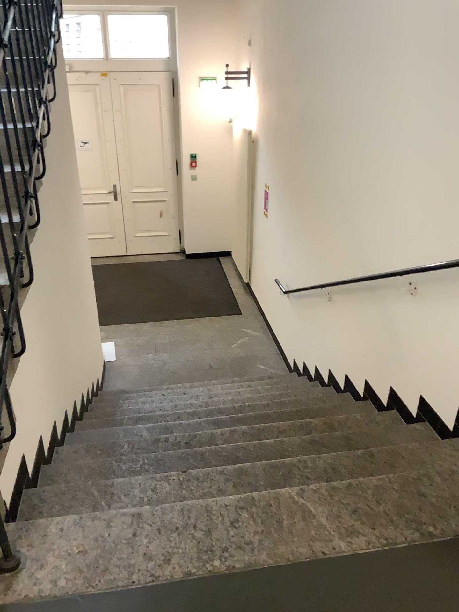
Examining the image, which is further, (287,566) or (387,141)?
(387,141)

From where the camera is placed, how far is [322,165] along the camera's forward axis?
13.1 ft

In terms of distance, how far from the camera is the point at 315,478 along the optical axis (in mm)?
1978

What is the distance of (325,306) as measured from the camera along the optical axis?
4.19m

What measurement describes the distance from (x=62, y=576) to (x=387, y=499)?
111cm

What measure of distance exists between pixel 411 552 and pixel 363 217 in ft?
7.13

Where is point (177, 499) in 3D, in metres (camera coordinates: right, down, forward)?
(-0.19, 0.73, 1.85)

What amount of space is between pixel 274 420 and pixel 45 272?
1559 mm

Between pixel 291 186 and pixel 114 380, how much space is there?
8.18 ft

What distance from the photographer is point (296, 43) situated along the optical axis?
4473mm

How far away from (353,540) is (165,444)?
1197 mm

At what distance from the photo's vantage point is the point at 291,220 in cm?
494

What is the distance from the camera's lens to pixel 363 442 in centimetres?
244

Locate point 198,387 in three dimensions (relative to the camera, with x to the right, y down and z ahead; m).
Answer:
(-0.26, 0.76, 4.42)

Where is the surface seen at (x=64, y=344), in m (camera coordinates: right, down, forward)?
(-0.94, 0.26, 2.91)

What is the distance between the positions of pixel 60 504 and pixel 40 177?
1379 millimetres

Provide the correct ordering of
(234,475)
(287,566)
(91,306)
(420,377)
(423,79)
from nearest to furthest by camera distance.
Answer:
1. (287,566)
2. (234,475)
3. (423,79)
4. (420,377)
5. (91,306)

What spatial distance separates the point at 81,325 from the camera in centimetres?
344

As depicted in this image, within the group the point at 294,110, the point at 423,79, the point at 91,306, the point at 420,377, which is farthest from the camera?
the point at 294,110

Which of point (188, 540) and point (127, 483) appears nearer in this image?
point (188, 540)

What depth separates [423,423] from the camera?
2674 millimetres

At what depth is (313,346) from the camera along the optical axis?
4527mm

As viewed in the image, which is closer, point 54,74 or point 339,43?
point 54,74
